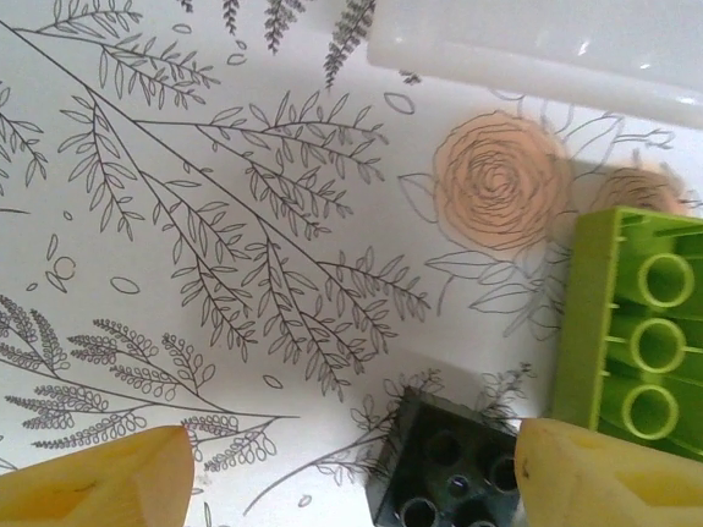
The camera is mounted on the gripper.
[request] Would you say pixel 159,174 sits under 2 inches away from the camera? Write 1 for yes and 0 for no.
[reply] 0
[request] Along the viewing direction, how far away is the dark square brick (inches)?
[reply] 4.5
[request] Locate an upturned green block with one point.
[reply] 647,333
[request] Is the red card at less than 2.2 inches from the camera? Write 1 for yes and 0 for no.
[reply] Red card not found
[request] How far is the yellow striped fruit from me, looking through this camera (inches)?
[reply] Not in the image
